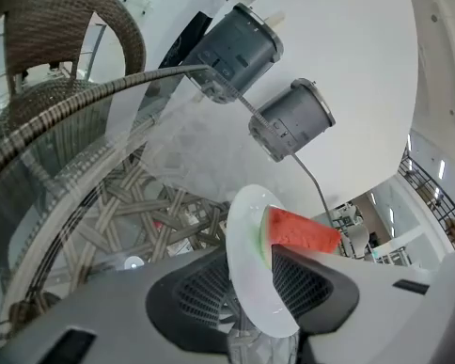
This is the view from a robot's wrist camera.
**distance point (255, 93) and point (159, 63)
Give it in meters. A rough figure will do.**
~1.2 metres

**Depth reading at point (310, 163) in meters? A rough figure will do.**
2.1 metres from the camera.

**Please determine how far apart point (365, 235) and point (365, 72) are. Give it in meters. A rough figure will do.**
About 2.2 metres, straight-line.

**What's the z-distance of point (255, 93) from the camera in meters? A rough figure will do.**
It's 1.6 metres away.

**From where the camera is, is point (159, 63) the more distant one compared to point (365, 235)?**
no

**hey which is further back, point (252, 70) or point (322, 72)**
Point (322, 72) is further.

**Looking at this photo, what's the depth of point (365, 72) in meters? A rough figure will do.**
About 1.0 metres.

